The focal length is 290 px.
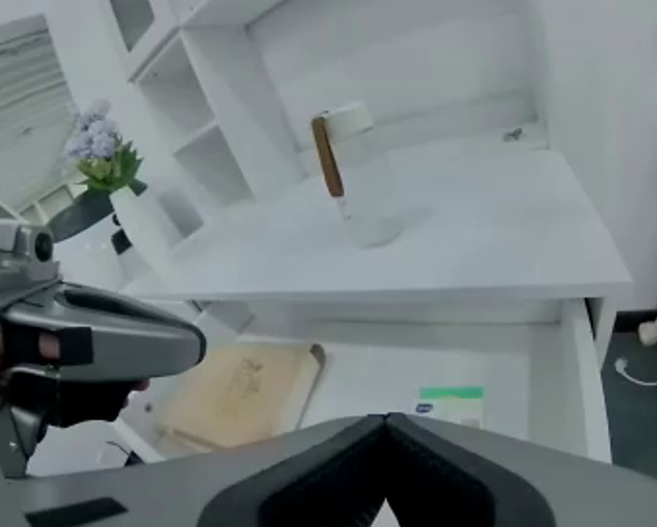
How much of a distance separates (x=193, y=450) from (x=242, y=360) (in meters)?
0.141

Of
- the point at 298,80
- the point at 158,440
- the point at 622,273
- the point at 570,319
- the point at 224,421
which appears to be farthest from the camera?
the point at 298,80

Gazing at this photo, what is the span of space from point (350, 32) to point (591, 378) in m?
0.885

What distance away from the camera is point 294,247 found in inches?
18.68

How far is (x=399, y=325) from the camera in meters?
0.409

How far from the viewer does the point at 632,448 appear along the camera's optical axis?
465 millimetres

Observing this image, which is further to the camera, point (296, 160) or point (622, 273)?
point (296, 160)

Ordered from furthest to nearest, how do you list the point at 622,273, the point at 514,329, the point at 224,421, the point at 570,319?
1. the point at 224,421
2. the point at 514,329
3. the point at 570,319
4. the point at 622,273

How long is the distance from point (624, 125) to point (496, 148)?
40.3cm

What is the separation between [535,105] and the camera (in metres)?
0.546

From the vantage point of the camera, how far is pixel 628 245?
0.593 meters

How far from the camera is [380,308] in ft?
1.366

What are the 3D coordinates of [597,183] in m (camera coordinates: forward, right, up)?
(0.568, 0.707, 0.225)

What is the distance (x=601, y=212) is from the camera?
600 mm

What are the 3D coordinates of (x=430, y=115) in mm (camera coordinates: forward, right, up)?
(696, 256, 395)

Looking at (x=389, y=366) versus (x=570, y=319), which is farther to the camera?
(x=389, y=366)

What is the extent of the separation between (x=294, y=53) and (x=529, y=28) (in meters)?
0.636

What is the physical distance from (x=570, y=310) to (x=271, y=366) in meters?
0.367

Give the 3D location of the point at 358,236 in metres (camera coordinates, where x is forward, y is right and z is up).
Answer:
(0.356, 0.036, 0.033)

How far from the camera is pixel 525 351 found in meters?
0.280

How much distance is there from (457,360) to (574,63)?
734 mm

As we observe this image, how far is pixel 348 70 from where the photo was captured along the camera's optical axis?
734 mm

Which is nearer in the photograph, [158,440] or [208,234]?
[158,440]
